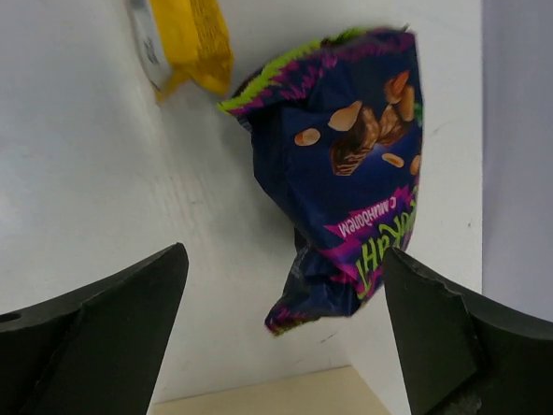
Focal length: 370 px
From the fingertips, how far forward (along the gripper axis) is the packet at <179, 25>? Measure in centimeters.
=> 12.8 cm.
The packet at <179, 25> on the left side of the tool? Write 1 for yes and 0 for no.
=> 1
